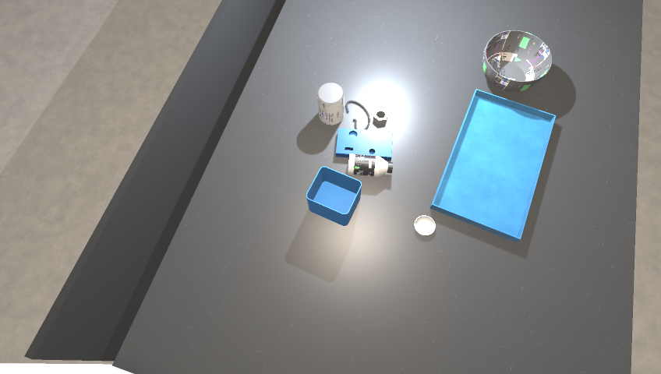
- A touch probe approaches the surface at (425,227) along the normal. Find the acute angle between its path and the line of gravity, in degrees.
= 0
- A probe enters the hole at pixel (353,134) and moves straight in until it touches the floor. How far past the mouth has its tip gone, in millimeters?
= 9
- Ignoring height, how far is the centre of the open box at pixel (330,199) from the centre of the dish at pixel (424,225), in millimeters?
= 243
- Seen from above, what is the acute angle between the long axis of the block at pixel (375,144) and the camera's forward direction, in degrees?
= 81
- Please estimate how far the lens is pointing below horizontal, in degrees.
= 67
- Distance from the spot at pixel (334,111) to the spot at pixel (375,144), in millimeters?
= 148
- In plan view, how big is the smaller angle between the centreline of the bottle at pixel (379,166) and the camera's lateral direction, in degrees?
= 7
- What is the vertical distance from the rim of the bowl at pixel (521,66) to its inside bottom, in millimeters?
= 92
